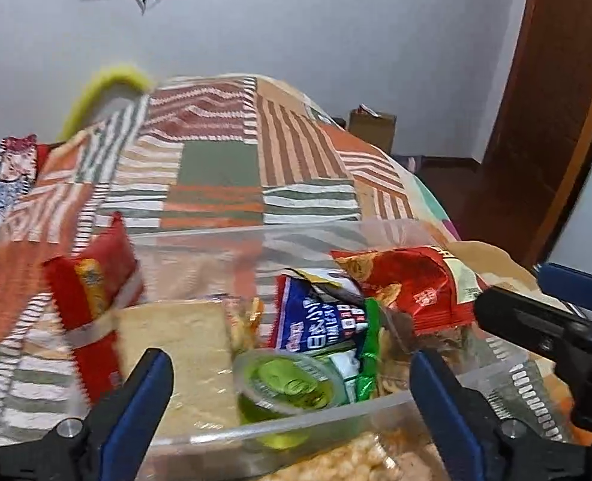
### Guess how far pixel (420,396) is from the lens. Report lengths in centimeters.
10 cm

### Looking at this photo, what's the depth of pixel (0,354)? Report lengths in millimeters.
209 mm

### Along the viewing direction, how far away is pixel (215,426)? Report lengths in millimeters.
149 mm

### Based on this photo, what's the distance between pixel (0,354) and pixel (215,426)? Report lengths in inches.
8 in

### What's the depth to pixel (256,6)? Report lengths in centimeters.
129 cm

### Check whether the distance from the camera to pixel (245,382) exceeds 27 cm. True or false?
false

